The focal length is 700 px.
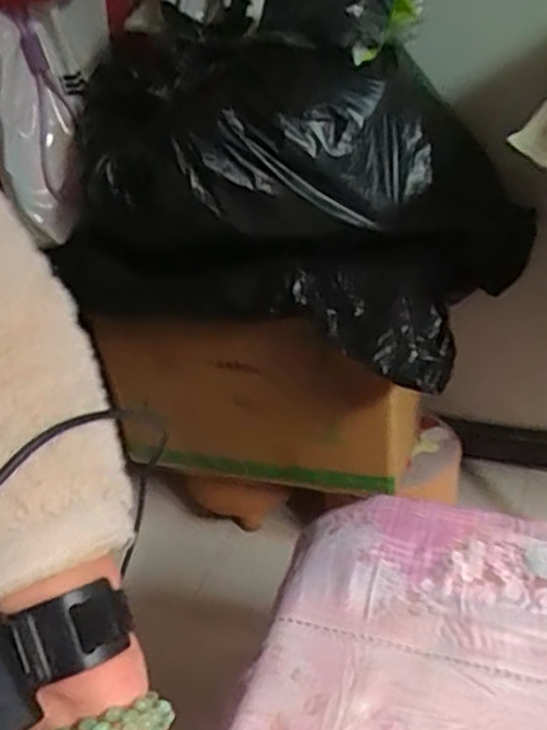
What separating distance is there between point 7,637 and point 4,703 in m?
0.029

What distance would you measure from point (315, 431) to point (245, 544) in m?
0.499

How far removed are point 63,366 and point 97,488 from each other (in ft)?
0.216

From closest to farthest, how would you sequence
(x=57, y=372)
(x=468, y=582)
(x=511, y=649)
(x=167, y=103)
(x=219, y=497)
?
1. (x=57, y=372)
2. (x=511, y=649)
3. (x=468, y=582)
4. (x=167, y=103)
5. (x=219, y=497)

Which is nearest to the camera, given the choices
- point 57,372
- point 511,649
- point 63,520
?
point 63,520

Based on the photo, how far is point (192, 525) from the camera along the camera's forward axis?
1.648 m

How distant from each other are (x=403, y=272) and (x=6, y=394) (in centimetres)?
81.4

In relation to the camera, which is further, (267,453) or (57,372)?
(267,453)

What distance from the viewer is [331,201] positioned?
3.363 ft

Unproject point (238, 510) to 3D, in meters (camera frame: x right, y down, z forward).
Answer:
(-0.078, 0.326, 1.543)

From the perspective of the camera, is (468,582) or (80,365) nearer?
(80,365)

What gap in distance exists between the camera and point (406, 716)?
692 mm

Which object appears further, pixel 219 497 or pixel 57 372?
pixel 219 497

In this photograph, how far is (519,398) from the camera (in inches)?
57.87

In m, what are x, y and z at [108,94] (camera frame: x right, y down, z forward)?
(-0.248, -0.405, 1.075)

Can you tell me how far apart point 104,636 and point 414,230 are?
0.907 m

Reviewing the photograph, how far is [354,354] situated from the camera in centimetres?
101.2

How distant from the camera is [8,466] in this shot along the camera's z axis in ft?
1.046

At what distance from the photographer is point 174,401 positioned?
4.246ft

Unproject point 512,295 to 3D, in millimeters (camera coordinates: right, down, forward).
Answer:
(457, -132, 1337)

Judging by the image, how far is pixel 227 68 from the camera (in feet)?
3.588

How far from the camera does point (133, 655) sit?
0.330 m

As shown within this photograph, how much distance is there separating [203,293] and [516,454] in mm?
927
